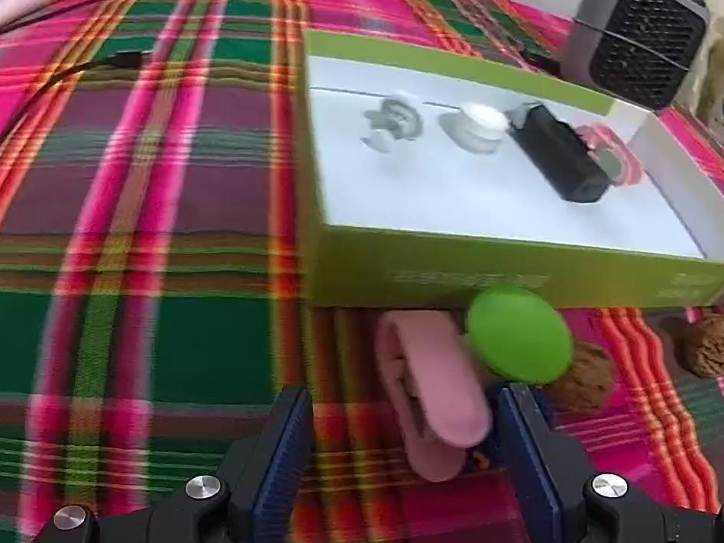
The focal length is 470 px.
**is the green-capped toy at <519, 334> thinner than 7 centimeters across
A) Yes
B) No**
A

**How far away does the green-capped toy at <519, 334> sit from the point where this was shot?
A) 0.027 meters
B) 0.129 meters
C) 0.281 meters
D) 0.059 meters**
B

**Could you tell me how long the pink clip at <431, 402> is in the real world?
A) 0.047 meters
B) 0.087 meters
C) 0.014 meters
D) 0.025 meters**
A

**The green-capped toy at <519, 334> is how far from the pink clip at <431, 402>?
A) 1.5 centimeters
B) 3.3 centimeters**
B

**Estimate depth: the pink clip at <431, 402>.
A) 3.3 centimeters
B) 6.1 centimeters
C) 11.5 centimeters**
C

